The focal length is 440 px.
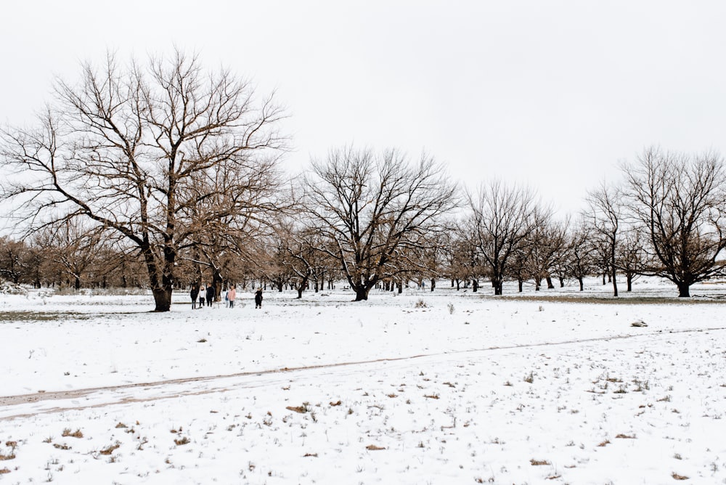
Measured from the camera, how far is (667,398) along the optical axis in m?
6.91

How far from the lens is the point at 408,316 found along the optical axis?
67.0ft

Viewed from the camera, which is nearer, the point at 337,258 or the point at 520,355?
the point at 520,355

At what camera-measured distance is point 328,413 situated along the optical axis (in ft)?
21.1

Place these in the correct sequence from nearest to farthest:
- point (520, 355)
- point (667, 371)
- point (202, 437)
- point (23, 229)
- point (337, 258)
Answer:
1. point (202, 437)
2. point (667, 371)
3. point (520, 355)
4. point (23, 229)
5. point (337, 258)

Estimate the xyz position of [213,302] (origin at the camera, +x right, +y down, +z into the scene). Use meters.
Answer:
(-12.02, 4.83, 35.09)

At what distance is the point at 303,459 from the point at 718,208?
40.6 metres

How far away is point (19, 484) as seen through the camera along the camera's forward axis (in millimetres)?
4059

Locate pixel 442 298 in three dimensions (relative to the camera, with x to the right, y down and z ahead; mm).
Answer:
(6479, 4527, 35500)

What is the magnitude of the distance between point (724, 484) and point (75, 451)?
6.65m

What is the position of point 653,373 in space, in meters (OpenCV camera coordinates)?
(5.92, 2.67, 8.88)

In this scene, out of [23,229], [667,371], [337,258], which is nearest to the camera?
[667,371]

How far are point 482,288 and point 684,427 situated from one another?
203 ft

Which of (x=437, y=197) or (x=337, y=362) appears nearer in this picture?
(x=337, y=362)

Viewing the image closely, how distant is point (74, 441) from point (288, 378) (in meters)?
4.28

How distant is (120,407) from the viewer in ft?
22.7

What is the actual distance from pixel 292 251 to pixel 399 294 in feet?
49.6

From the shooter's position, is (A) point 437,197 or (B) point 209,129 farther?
(A) point 437,197

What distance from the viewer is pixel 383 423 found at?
6.03m

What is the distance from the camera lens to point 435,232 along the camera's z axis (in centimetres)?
3412

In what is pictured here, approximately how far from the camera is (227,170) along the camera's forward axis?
2405 cm

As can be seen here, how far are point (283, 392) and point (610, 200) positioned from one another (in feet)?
143

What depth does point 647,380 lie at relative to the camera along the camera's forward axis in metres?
8.09
